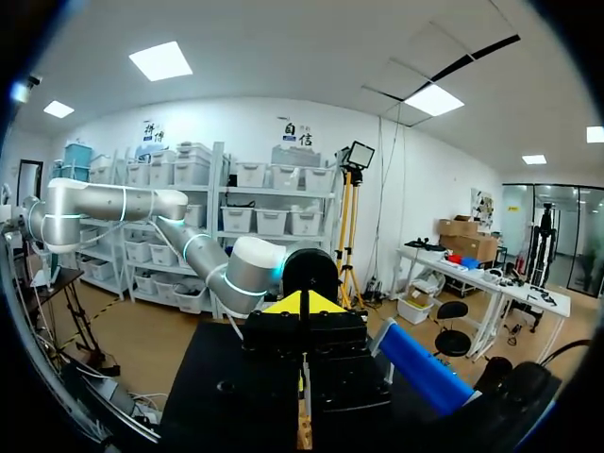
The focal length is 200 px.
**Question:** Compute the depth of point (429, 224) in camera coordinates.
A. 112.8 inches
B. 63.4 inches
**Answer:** A.

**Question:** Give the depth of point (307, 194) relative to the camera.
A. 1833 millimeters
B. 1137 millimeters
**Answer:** A.

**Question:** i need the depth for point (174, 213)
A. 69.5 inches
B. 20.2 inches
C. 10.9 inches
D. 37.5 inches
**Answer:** B.

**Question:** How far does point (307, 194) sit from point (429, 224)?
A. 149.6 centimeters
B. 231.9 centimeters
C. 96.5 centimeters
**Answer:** B.

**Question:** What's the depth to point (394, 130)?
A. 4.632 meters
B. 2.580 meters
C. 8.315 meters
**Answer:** B.

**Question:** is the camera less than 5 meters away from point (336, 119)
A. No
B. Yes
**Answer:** B.

